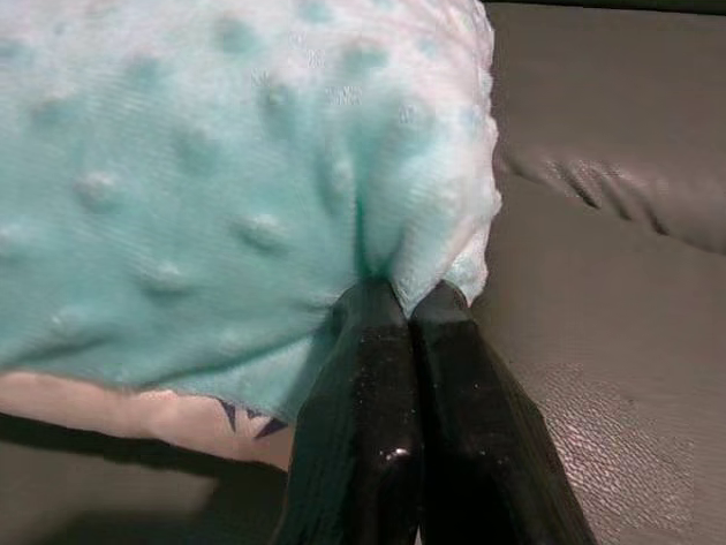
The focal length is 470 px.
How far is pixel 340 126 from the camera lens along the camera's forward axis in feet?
0.30

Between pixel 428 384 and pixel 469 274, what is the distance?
41mm

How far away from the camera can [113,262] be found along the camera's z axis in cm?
9.4

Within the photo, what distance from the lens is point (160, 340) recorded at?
0.10 m

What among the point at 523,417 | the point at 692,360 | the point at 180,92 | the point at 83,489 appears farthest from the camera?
the point at 692,360

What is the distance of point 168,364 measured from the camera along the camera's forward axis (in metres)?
0.11

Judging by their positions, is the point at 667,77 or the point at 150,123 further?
the point at 667,77

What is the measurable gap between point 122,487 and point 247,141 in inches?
4.64

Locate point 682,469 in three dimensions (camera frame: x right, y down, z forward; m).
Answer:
(0.105, 0.064, 0.154)

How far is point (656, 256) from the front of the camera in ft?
0.77

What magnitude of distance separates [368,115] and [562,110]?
279mm

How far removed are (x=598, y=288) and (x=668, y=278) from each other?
43 millimetres

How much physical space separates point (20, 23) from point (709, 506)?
22.6 cm

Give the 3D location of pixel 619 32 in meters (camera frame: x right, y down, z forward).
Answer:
(0.233, -0.218, 0.421)

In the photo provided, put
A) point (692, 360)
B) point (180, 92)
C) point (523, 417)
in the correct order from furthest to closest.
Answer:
point (692, 360), point (180, 92), point (523, 417)

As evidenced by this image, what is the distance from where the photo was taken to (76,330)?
0.10m

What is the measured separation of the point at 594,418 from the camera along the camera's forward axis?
16.3 cm

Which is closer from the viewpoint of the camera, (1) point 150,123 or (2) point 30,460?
(1) point 150,123

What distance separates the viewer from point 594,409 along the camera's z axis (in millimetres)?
165

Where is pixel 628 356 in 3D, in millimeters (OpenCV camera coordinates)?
(103, 33, 182)

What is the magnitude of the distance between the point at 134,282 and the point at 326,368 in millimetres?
50

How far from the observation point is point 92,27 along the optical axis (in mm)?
96

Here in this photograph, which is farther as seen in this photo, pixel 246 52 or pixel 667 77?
pixel 667 77
